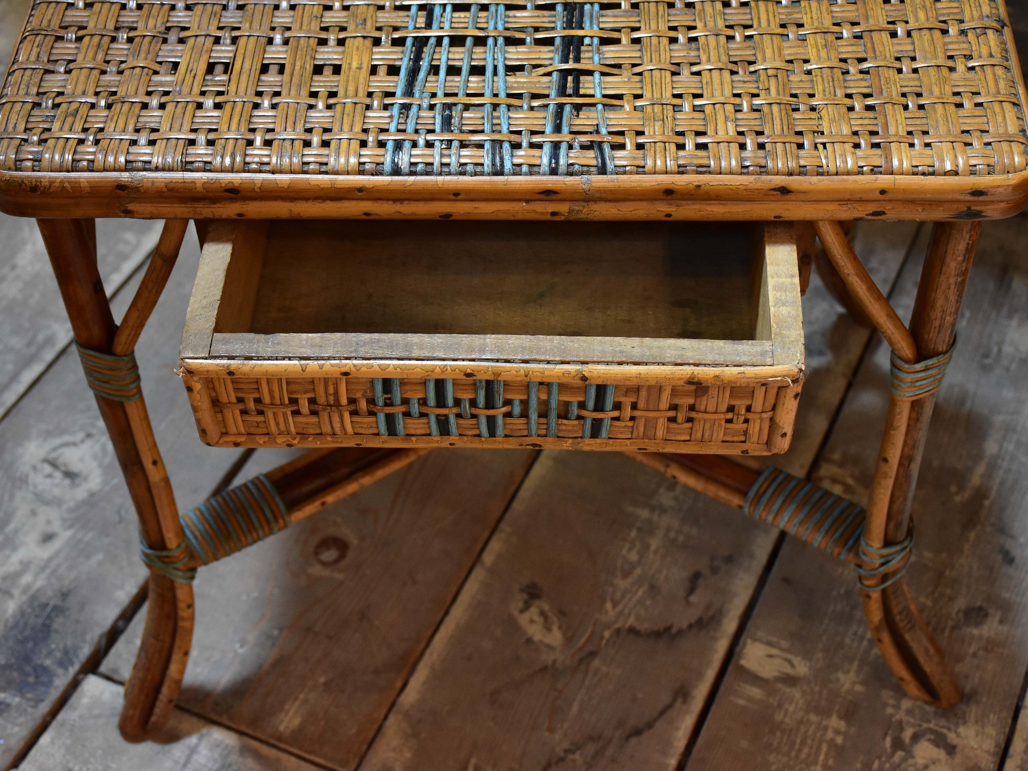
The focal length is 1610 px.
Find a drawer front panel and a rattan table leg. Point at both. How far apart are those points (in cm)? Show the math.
Drawer front panel: at (495, 335), depth: about 101.3 cm
Rattan table leg: at (133, 458), depth: about 118.5 cm
Difference in the image plane: about 28.2 cm
Depth difference = 118.5 - 101.3 = 17.2 cm
Distance = sqrt(difference in the image plane^2 + depth difference^2) = sqrt(28.2^2 + 17.2^2) = 33.0 cm
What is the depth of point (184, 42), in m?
1.096
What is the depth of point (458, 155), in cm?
102.3
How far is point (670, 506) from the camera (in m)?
1.433
